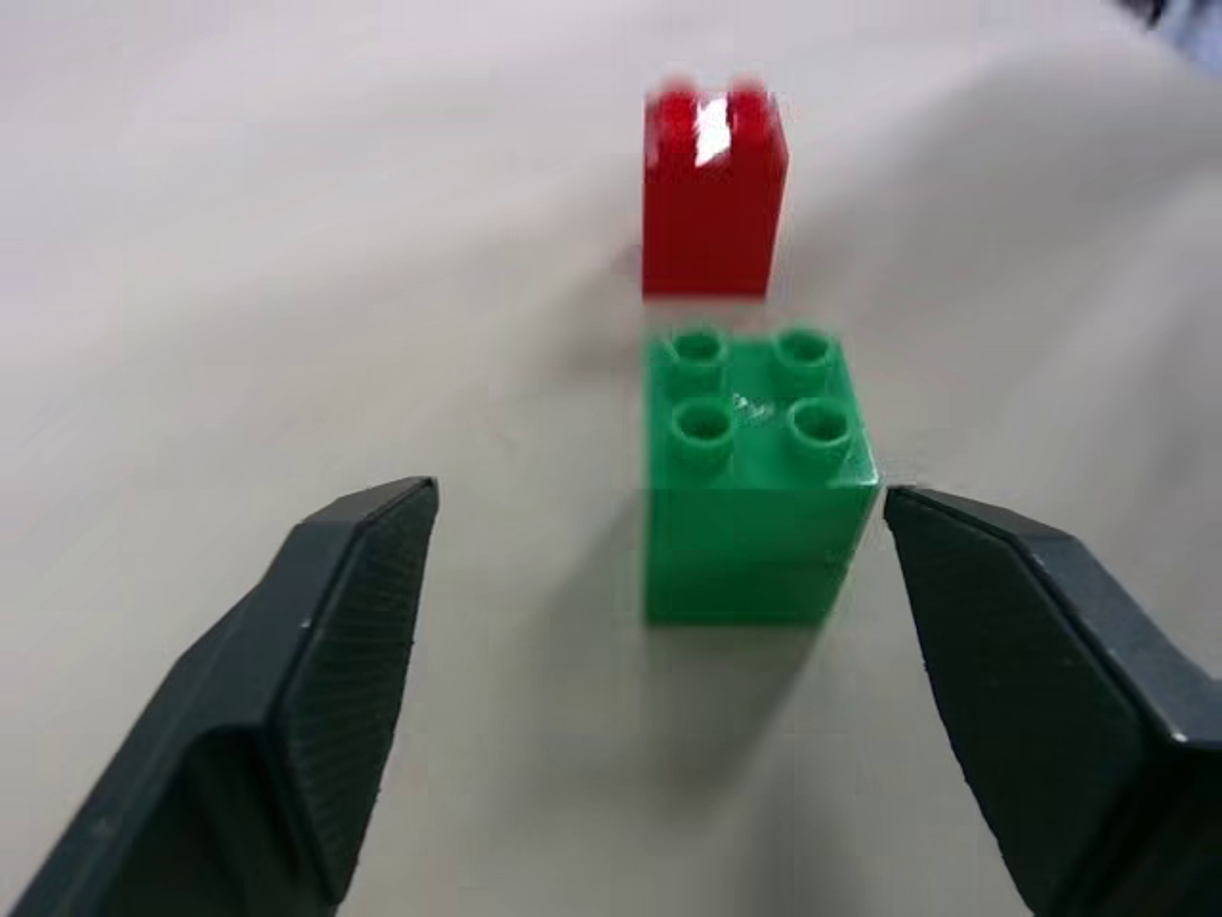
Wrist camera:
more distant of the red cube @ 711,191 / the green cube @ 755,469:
The red cube
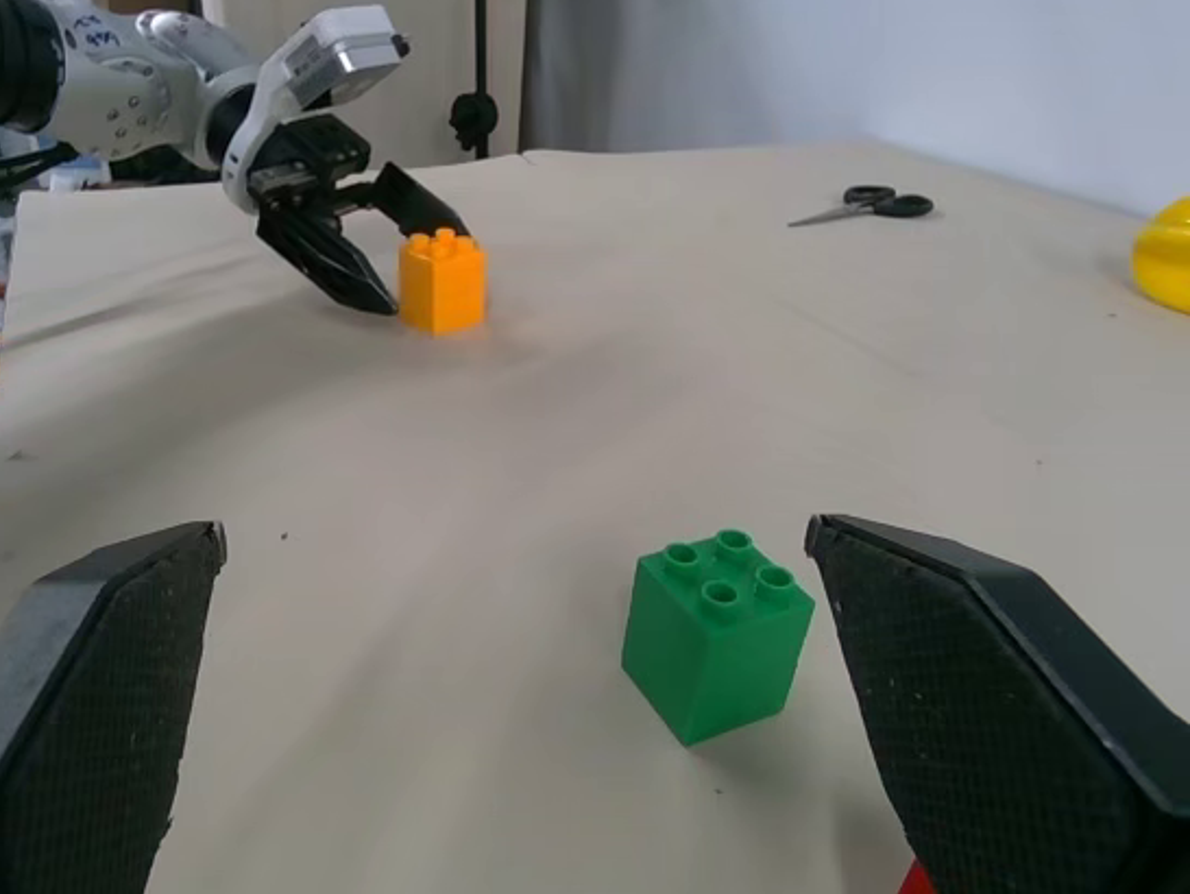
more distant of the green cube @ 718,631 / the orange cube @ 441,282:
The orange cube
